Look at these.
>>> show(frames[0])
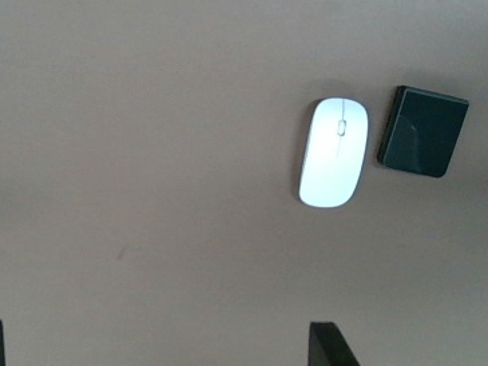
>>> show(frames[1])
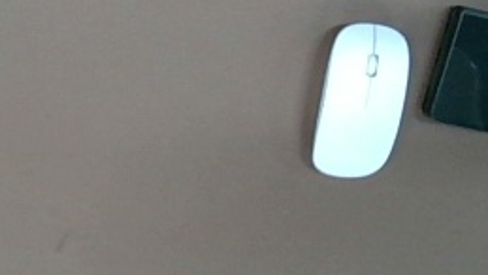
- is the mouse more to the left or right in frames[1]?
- right
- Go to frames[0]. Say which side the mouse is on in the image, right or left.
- right
